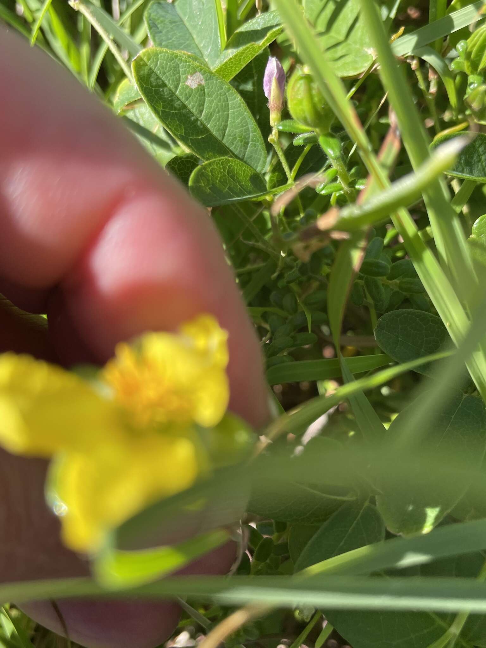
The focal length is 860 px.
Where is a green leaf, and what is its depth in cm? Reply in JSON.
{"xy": [198, 107], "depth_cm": 15.7}
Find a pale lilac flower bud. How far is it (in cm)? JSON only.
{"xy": [274, 88], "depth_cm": 14.7}
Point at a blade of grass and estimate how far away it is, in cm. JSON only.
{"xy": [340, 395], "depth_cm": 10.8}
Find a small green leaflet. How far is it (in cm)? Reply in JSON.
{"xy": [225, 182], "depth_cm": 14.9}
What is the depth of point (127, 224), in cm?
13.5
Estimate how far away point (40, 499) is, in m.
0.144
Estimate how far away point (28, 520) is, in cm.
14.5
